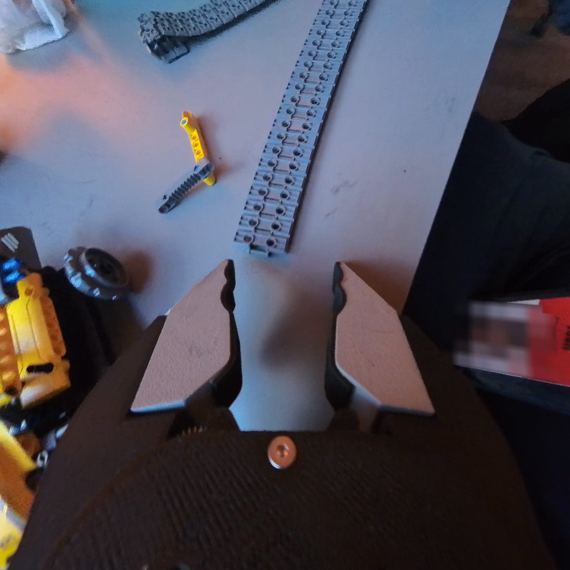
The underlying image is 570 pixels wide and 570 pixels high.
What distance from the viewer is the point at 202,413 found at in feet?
0.217

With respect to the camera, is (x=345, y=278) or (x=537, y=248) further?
(x=537, y=248)

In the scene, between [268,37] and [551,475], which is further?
[268,37]

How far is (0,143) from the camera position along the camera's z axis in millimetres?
235

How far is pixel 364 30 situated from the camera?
0.205 metres

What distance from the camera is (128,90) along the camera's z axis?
0.752 ft

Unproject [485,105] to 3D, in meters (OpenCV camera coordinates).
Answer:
(0.748, -0.668, 0.891)

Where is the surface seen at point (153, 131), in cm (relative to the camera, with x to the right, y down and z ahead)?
(-11.6, -13.5, 21.0)

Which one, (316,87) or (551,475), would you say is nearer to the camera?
(551,475)

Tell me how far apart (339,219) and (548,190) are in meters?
0.227

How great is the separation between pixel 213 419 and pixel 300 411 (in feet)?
0.296

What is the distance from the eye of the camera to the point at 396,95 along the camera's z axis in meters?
0.183

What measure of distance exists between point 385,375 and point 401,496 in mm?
30

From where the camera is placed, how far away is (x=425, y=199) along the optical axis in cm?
15.8

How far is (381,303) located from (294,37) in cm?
26.1

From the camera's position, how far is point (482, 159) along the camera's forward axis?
9.26 inches

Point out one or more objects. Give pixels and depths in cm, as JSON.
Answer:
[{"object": "flat track strip", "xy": [291, 129], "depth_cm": 18.2}]

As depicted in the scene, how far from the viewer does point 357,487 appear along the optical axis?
45mm
